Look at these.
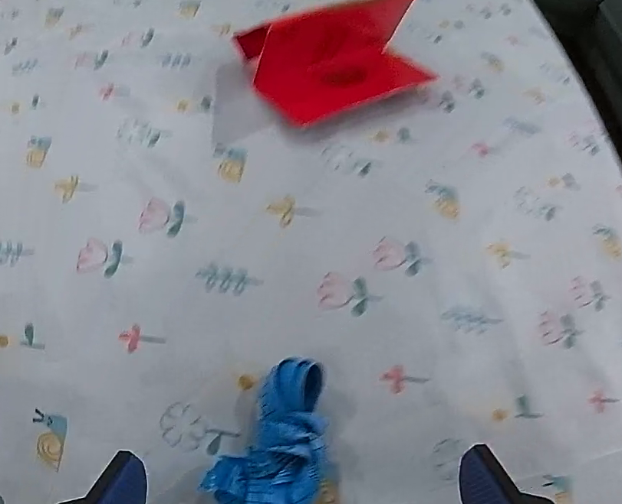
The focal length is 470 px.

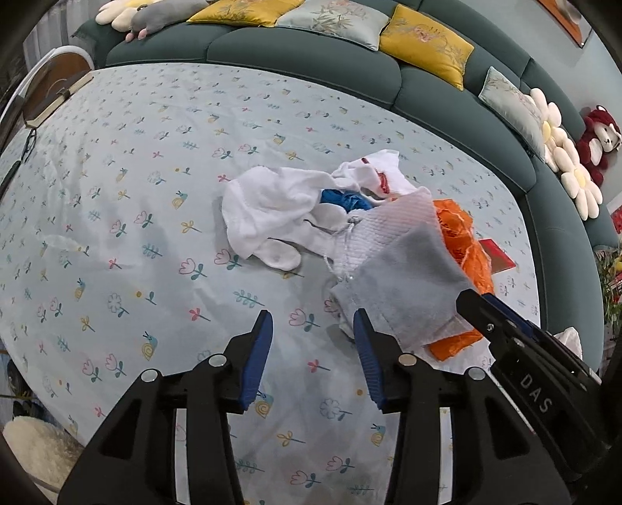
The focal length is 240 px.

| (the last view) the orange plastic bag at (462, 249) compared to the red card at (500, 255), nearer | The orange plastic bag |
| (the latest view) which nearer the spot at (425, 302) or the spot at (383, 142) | The spot at (425, 302) |
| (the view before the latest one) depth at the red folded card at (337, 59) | 243 mm |
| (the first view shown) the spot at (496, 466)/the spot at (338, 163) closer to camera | The spot at (496, 466) |
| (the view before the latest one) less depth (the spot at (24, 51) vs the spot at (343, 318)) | The spot at (343, 318) |
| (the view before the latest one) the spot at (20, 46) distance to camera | 240 mm |
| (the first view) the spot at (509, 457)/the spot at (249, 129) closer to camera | The spot at (509, 457) |
